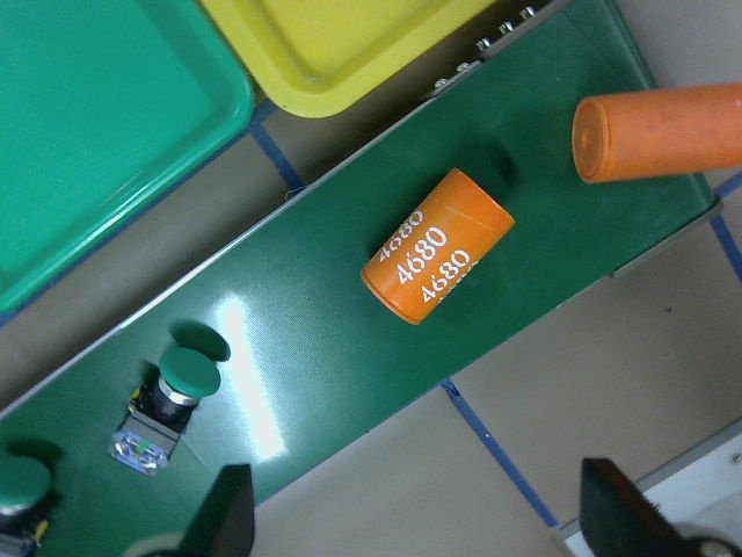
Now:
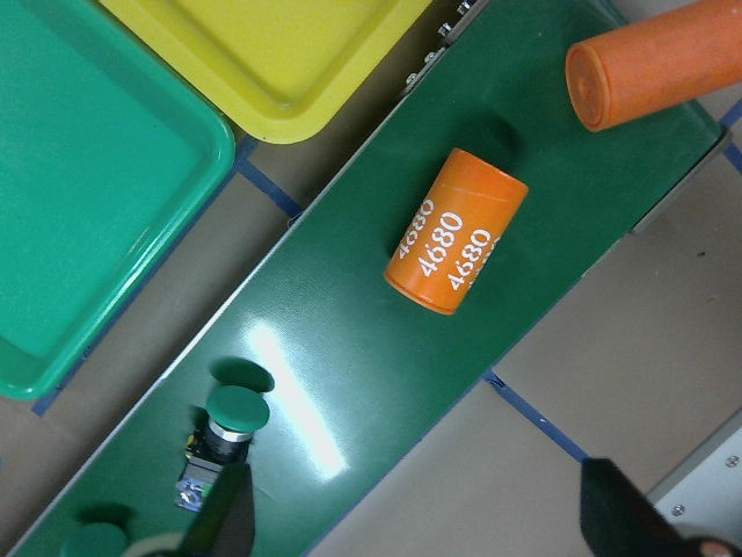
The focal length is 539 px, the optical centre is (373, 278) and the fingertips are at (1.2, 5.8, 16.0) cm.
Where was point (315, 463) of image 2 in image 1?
[254, 440]
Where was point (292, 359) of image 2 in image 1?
[253, 336]
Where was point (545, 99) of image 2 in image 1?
[549, 141]
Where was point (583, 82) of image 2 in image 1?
[587, 135]
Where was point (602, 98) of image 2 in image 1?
[600, 153]
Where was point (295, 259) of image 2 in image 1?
[277, 239]
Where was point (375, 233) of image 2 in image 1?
[360, 231]
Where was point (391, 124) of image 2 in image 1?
[400, 130]
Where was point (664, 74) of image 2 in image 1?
[663, 146]
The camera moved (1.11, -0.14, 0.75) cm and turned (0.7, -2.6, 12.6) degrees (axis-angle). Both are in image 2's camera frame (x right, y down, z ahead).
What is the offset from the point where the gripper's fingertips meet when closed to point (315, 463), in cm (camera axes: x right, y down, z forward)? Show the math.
Match in image 1: (254, 440)
Lens distortion: small
Without the rotation = (254, 440) rotated by (-0.7, 2.6, -12.6) degrees = (317, 465)
Shift in x = 317 − 315 = 2 px, too small to triangulate
Estimated depth ≈ 35.5 cm
Right of the camera = (x − centre x) × depth / focal length = (315 − 373) × 35.5 / 539 = -3.8 cm
Down from the camera = (y − centre y) × depth / focal length = (463 − 278) × 35.5 / 539 = 12.2 cm
From the fingertips = (right, down, depth) − fingertips = (-3.8, 12.2, 35.5) − (1.2, 5.8, 16.0) = (-5.0, 6.4, 19.5) cm
If I closed now, would that point be between the fingertips? no
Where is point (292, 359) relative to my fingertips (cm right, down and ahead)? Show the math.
Match in image 1: (253, 336)
Lens distortion: small
Without the rotation = (253, 336) rotated by (-0.7, 2.6, -12.6) degrees = (294, 364)
Shift in y = 364 − 359 = 5 px, too small to triangulate
Estimated depth ≈ 33.4 cm
Right of the camera = (x − centre x) × depth / focal length = (292 − 373) × 33.4 / 539 = -5.0 cm
Down from the camera = (y − centre y) × depth / focal length = (359 − 278) × 33.4 / 539 = 5.0 cm
From the fingertips = (right, down, depth) − fingertips = (-5.0, 5.0, 33.4) − (1.2, 5.8, 16.0) = (-6.2, -0.8, 17.4) cm
If I closed now, would that point be between the fingertips? no
